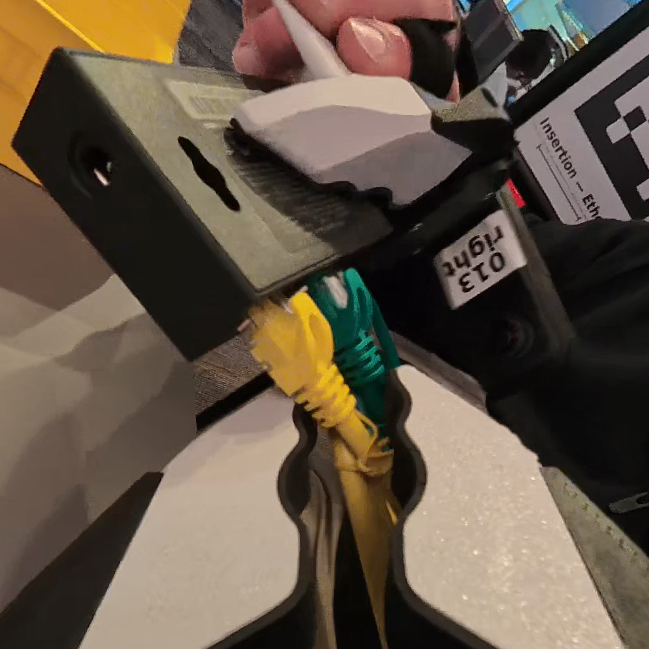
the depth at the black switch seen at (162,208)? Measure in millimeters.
About 101 millimeters

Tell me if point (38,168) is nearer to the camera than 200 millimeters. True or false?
True

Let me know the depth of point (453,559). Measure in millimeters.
About 70 millimeters

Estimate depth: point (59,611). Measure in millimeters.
About 65 millimeters

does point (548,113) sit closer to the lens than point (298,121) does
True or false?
False

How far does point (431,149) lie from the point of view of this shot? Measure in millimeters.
About 164 millimeters

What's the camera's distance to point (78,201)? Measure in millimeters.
About 108 millimeters

